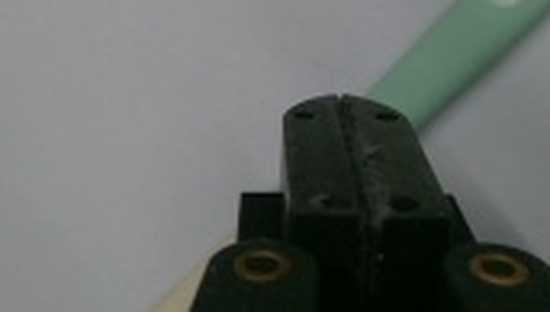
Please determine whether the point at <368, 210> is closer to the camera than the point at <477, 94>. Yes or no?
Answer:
yes
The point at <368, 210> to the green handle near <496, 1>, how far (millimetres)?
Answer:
87
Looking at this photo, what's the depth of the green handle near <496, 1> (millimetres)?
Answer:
147
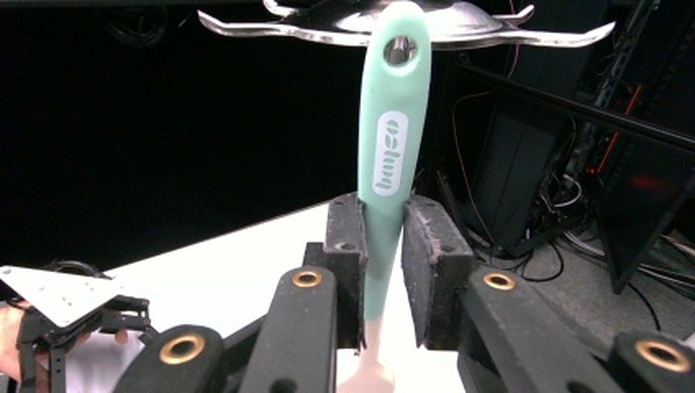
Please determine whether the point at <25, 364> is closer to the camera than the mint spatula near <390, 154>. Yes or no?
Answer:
no
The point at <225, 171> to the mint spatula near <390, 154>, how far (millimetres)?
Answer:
1208
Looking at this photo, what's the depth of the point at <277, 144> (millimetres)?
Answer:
1273
